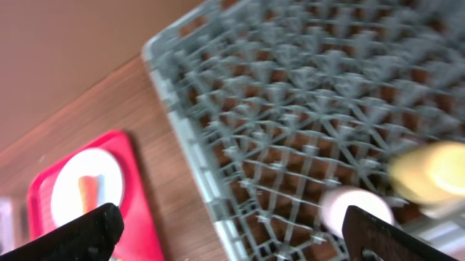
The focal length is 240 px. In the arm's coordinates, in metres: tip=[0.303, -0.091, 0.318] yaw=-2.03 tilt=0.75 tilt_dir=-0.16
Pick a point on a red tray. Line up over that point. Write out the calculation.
Red tray: pixel (138, 246)
Going straight down, the gripper lands at: (282, 202)
Gap right in the image ≈ -0.279 m
Gap up in the image ≈ -0.087 m
Image right, in the arm's axes = (cos(yaw), sin(yaw)) = (cos(-2.03), sin(-2.03)) = (-0.443, -0.896)
Image up, in the arm's axes = (-sin(yaw), cos(yaw)) = (0.896, -0.443)
Move = gap right * image right + gap up * image up = -0.279 * (-0.443, -0.896) + (-0.087) * (0.896, -0.443) = (0.046, 0.289) m
Target = tip + move = (0.303, -0.091) + (0.046, 0.289) = (0.349, 0.198) m
Distance to move = sqrt(0.046^2 + 0.289^2) = 0.293 m
Lined up already (within 0.02 m)? 0.293 >= 0.02, so no
